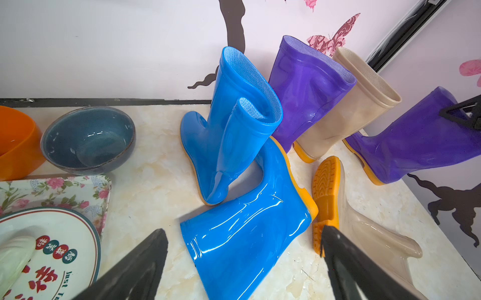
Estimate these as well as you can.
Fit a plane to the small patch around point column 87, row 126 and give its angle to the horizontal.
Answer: 58 degrees
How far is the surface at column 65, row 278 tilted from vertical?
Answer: 88 degrees
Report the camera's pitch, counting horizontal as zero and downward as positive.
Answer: 54 degrees
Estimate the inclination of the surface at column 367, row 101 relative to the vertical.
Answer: 11 degrees
